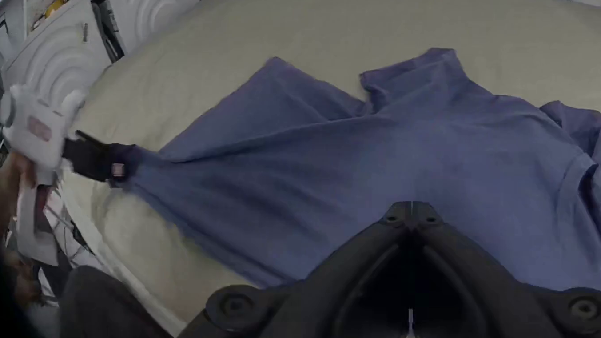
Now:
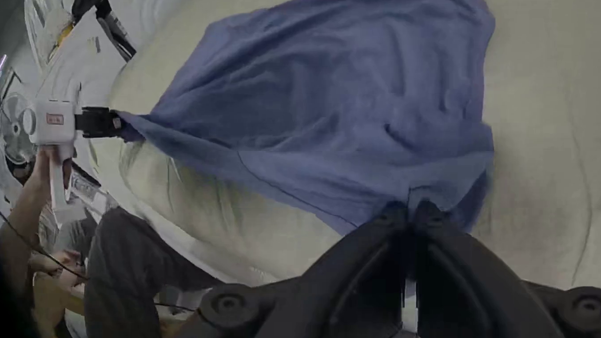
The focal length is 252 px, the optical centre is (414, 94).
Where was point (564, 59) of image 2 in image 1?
out of view
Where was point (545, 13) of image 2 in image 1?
out of view
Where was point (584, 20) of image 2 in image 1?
out of view
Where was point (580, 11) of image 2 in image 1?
out of view
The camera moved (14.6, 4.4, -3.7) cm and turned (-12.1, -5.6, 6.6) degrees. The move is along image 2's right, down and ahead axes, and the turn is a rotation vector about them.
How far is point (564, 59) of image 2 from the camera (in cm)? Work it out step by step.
Same point in image 1: out of view, so can't triangulate
Depth ≈ 28.1 cm
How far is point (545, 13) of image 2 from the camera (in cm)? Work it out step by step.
Same point in image 1: out of view, so can't triangulate
Depth ≈ 33.9 cm
